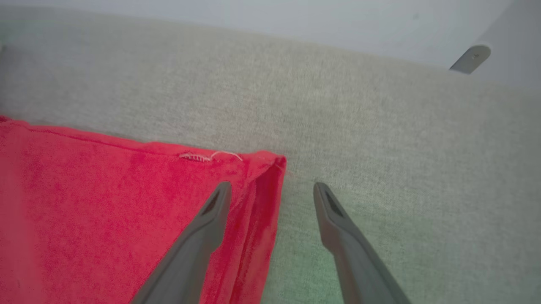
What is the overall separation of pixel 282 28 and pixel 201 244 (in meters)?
0.372

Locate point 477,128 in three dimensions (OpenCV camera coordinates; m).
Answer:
(0.177, -0.019, 0.172)

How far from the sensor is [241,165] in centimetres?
14.2

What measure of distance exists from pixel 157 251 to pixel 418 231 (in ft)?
0.539

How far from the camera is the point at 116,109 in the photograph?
6.65 inches

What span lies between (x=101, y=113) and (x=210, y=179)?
115mm

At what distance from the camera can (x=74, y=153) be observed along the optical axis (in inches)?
5.60

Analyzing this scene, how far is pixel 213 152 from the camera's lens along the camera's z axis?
14.9 centimetres

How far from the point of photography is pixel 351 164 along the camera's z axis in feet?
0.502

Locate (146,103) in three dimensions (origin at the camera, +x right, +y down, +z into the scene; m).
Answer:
(-0.103, -0.040, 0.172)

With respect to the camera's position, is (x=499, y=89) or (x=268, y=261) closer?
(x=268, y=261)

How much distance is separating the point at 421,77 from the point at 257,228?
20.6cm

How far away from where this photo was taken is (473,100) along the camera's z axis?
187 millimetres

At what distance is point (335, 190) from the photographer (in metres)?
0.144

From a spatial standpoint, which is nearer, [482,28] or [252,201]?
[252,201]

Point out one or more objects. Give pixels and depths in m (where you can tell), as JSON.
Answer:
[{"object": "loose pale thread", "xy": [230, 153]}, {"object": "small grey metal fitting", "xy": [471, 58], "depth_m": 0.325}]

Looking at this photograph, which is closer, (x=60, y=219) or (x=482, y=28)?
(x=60, y=219)

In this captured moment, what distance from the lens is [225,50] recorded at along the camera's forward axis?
0.205 m
